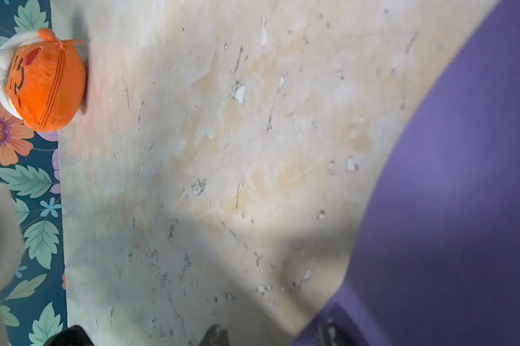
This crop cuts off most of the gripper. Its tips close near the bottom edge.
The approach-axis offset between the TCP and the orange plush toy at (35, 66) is 228 millimetres.
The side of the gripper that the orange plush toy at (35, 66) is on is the left.
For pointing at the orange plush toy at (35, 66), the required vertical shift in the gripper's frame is up.
